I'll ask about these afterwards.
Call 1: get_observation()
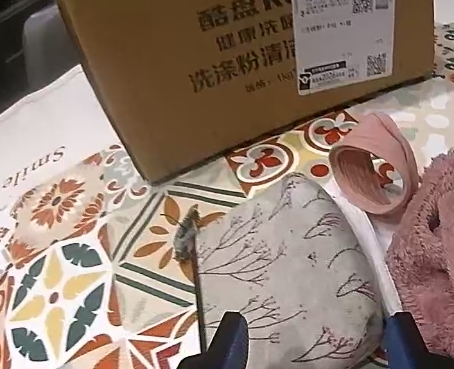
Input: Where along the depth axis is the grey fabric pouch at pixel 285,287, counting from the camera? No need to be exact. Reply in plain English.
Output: The range from the camera to the grey fabric pouch at pixel 285,287 is 152mm.
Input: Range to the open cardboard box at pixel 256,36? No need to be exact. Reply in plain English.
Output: The depth of the open cardboard box at pixel 256,36 is 221mm.
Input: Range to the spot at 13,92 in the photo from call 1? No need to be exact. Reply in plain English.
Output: From the lens, the spot at 13,92 in the photo from call 1 is about 2998mm away.
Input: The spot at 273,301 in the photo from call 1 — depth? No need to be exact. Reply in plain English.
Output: The image puts the spot at 273,301 in the photo from call 1 at a depth of 153mm.
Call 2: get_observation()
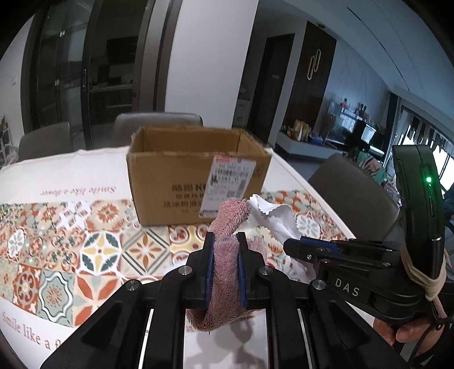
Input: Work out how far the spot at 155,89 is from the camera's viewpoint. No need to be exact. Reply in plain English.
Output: From the look of it, the spot at 155,89 is 1138mm from the camera.
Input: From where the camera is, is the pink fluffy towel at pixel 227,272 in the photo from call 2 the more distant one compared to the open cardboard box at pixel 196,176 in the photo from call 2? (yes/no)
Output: No
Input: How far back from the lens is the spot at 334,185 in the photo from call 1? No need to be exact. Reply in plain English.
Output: The spot at 334,185 in the photo from call 1 appears at a camera distance of 208mm.
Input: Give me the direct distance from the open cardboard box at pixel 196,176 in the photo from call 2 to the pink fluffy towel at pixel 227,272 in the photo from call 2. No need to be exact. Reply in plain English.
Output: Taking depth into account, the open cardboard box at pixel 196,176 in the photo from call 2 and the pink fluffy towel at pixel 227,272 in the photo from call 2 are 187mm apart.
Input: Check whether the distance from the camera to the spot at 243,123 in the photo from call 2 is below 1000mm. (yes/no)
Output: No
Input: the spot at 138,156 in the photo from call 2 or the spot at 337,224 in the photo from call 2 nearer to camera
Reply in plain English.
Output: Weighing the spot at 138,156 in the photo from call 2 against the spot at 337,224 in the photo from call 2 for camera distance, the nearer is the spot at 138,156 in the photo from call 2.
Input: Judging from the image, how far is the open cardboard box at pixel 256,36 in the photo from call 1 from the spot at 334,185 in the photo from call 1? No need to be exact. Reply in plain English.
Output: The estimated distance from the spot at 334,185 in the photo from call 1 to the open cardboard box at pixel 256,36 in the photo from call 1 is 98mm.
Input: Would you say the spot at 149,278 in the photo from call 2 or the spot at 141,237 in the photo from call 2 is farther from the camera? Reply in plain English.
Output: As for the spot at 149,278 in the photo from call 2 and the spot at 141,237 in the photo from call 2, the farther away is the spot at 141,237 in the photo from call 2.
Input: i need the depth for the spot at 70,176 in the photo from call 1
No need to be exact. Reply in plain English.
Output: Along the camera's viewing axis, the spot at 70,176 in the photo from call 1 is 318mm out.
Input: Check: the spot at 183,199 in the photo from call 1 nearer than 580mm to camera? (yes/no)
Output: Yes
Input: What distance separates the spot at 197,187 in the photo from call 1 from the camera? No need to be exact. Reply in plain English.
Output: Along the camera's viewing axis, the spot at 197,187 in the photo from call 1 is 252mm out.
